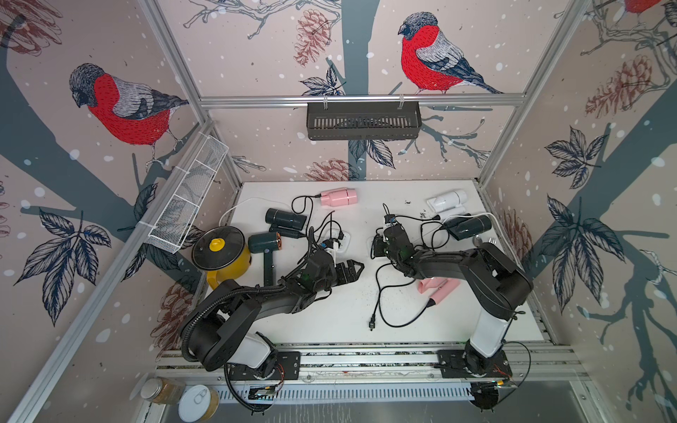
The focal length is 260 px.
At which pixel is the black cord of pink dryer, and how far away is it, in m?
(317, 196), 1.144 m
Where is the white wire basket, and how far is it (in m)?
(170, 231), 0.734 m
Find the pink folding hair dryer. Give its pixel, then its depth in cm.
(339, 196), 109.8 cm
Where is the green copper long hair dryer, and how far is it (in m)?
(266, 243), 0.944 m
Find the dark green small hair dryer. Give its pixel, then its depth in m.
(289, 225), 1.036 m
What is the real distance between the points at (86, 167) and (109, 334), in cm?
39.5
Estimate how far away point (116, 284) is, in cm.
55.9
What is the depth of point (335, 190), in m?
1.160
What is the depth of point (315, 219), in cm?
109.9
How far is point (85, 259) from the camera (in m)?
0.560
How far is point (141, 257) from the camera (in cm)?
71.3
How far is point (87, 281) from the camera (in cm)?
56.4
